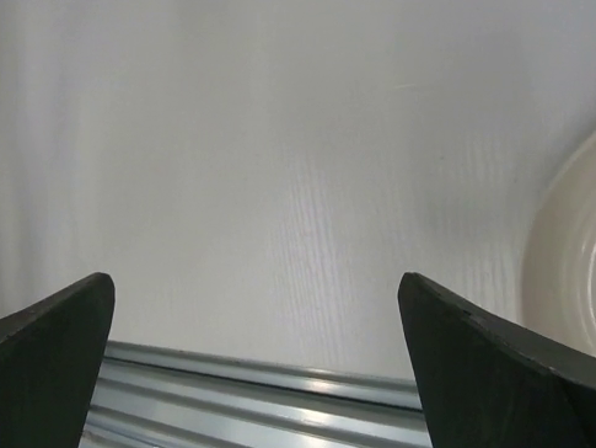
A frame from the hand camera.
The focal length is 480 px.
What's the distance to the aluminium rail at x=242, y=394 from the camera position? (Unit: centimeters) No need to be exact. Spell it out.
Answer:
thirty-six centimetres
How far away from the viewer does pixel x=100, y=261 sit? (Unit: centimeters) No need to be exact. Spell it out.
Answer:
forty-four centimetres
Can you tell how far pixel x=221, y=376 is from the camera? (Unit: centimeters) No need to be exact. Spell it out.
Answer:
thirty-eight centimetres
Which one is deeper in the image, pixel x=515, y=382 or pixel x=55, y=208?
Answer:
pixel x=55, y=208
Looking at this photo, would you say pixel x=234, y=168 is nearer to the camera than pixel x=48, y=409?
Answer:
no
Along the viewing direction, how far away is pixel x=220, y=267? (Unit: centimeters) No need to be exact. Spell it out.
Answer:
thirty-six centimetres
